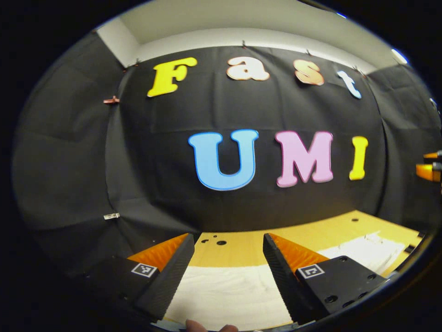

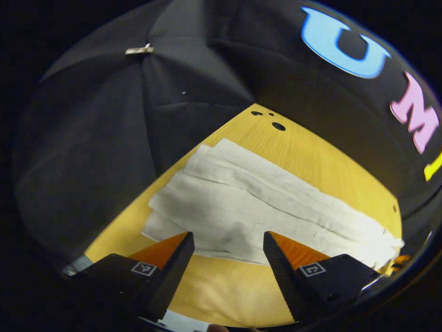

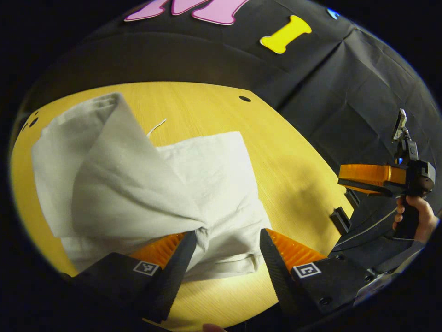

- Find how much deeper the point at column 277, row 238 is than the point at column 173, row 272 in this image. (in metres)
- Around 0.044 metres
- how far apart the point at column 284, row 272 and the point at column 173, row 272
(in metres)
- Around 0.071 metres
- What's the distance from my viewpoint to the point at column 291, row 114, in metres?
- Around 0.808 metres
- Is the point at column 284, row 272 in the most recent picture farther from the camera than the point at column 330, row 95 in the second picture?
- No
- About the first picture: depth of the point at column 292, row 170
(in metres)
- Around 0.700 metres
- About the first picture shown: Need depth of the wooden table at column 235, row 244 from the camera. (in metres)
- Around 0.698 metres
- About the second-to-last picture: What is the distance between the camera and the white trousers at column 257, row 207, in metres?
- Around 0.235 metres
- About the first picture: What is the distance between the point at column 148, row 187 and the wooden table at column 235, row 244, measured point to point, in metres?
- Around 0.621 metres
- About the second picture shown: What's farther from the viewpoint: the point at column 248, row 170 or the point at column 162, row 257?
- The point at column 248, row 170
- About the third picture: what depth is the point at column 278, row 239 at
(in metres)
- Around 0.111 metres
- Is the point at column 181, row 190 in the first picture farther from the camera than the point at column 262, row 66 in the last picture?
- Yes
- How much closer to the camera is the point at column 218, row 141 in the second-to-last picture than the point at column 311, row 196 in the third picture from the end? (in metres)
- 0.366 metres
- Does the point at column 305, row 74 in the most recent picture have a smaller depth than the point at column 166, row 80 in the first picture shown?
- Yes
